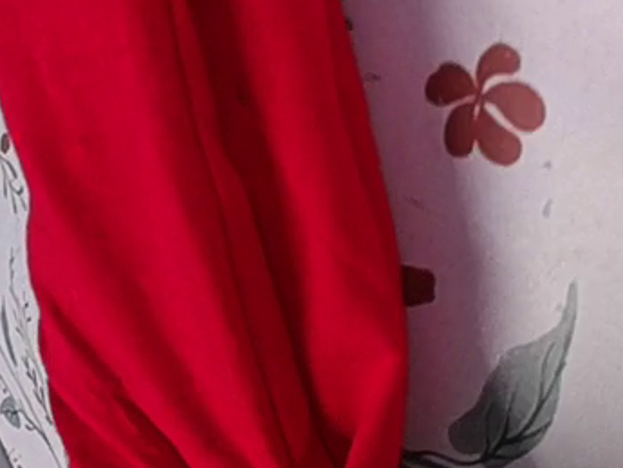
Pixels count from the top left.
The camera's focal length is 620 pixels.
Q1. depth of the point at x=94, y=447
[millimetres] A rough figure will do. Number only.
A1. 116

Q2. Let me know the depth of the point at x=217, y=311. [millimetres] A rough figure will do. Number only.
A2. 82

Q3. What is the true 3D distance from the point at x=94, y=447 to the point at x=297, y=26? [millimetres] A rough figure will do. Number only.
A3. 91

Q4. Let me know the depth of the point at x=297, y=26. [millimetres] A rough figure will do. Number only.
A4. 77

